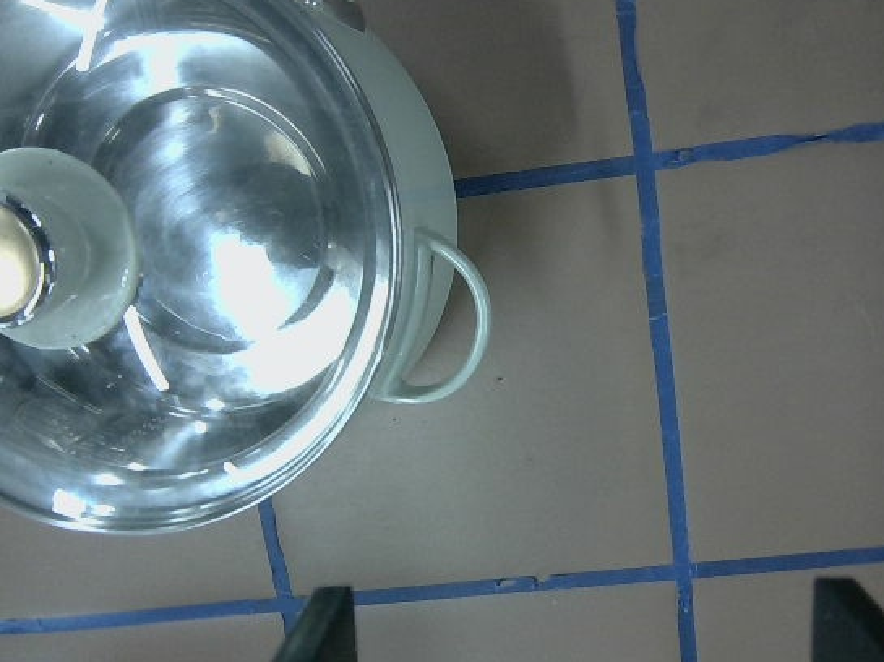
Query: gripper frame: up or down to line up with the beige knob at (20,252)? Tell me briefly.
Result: Move up.
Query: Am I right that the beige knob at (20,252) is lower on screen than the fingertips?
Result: No.
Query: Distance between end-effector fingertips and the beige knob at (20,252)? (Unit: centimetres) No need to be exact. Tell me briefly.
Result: Approximately 20 cm.
